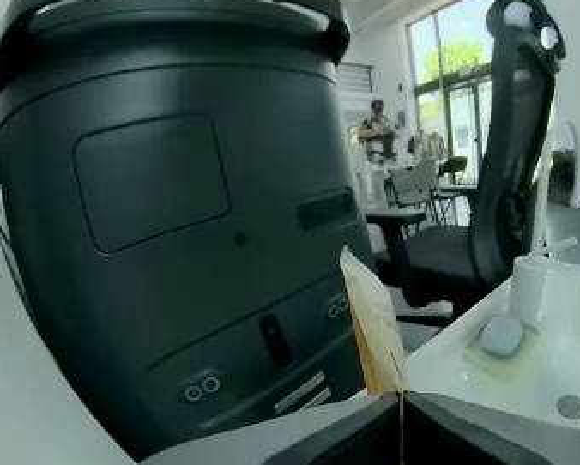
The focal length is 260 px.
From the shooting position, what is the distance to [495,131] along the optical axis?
15.16 inches

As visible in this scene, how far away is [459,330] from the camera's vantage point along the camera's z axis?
1.025 feet

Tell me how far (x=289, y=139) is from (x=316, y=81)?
11.7 cm

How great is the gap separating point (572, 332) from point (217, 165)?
2.366 feet

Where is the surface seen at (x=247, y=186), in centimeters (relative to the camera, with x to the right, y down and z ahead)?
(-5.3, -5.7, 33.9)

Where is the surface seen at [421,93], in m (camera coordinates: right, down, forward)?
(2.580, -3.125, 4.822)

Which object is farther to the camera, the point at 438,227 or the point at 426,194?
the point at 426,194

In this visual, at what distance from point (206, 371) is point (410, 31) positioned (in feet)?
22.200

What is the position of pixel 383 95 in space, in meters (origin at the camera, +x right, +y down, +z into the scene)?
(1.859, -3.120, 5.239)

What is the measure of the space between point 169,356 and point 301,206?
0.256m

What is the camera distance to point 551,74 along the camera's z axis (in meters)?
0.387

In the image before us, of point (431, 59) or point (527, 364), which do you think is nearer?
point (527, 364)

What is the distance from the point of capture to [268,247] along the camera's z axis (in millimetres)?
356

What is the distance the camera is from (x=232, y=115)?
12.76 inches

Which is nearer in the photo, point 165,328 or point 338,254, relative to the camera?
point 165,328

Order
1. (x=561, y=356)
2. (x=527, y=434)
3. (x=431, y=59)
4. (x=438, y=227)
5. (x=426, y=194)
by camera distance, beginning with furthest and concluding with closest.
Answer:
(x=431, y=59) > (x=426, y=194) > (x=438, y=227) > (x=561, y=356) > (x=527, y=434)

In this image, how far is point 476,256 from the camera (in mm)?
471

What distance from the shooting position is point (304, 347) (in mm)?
386

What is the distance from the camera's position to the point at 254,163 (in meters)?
0.342

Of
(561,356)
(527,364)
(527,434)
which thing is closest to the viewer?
(527,434)

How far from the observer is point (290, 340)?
0.376 meters

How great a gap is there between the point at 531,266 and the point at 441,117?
5607mm

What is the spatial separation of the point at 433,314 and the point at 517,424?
101.5 centimetres
